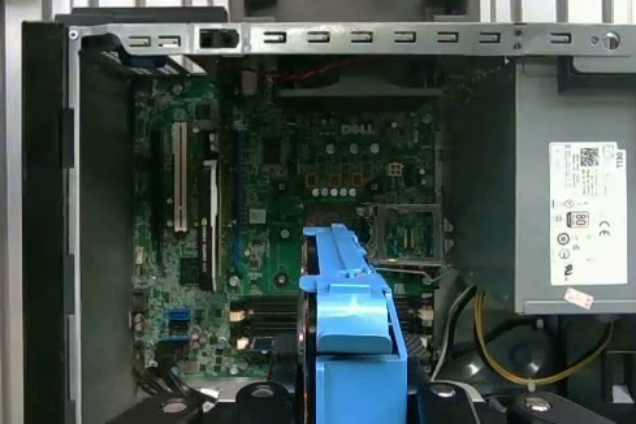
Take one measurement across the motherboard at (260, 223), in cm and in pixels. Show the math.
True size ≈ 24.4 cm
Edges: (135, 223), (444, 223)
Size in the image = 444 - 135 = 309 px
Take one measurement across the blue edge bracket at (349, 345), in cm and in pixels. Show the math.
True size ≈ 2.2 cm
Edges: (316, 349), (403, 341)
Size in the image = √((403 - 316)² + (349 - 341)²) = 87 px
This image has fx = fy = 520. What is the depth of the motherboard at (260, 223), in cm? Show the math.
Distance = focal length × true size / size in the image = 520 × 24.4 / 309 = 41.1 cm
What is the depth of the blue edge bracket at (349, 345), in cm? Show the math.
Distance = focal length × true size / size in the image = 520 × 2.2 / 87 = 13.1 cm
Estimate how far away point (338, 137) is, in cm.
41.6
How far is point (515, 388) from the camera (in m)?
0.400
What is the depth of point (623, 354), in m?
0.285
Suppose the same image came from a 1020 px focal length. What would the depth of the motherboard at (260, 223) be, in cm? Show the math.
Distance = focal length × true size / size in the image = 1020 × 24.4 / 309 = 80.5 cm
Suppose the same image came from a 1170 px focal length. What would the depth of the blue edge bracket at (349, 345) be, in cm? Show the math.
Distance = focal length × true size / size in the image = 1170 × 2.2 / 87 = 29.6 cm
